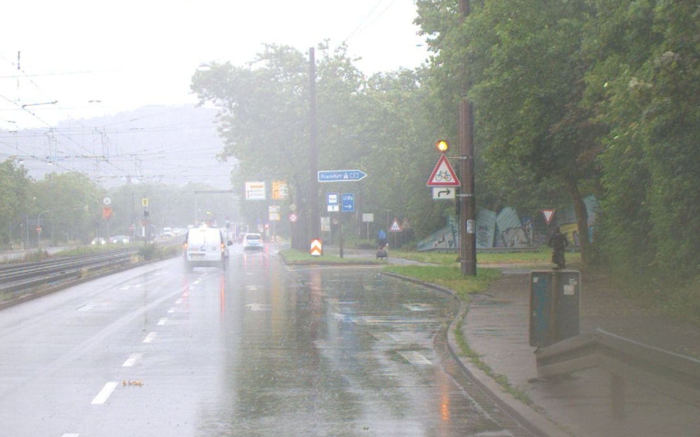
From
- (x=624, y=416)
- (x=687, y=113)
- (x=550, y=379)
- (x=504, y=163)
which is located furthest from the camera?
(x=504, y=163)

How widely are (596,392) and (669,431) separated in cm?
372

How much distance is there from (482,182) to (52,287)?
19.2 metres

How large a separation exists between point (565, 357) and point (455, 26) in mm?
59379

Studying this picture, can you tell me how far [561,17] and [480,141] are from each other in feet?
25.9

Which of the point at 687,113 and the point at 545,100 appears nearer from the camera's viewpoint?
the point at 687,113

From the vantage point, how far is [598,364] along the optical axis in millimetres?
18683

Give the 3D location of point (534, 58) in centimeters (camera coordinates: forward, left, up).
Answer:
(6190, -525, 450)

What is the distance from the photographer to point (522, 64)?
6162 cm

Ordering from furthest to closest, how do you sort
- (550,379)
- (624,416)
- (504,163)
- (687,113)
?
(504,163)
(687,113)
(550,379)
(624,416)

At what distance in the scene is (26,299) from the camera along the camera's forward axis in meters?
46.5

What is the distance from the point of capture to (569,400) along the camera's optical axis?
759 inches

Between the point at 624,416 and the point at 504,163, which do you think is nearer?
the point at 624,416

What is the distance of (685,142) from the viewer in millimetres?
37304

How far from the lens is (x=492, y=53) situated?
65.4m

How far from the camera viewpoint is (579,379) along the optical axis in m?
21.4

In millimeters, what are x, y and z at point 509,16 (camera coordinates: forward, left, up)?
(63965, -4705, 5887)

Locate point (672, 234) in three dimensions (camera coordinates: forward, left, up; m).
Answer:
(40.71, -6.03, -0.31)

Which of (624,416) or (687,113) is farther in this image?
(687,113)

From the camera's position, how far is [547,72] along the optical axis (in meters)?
61.7

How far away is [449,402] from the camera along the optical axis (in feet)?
228

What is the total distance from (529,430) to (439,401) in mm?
51993

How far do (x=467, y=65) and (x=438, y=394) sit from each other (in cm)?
1126
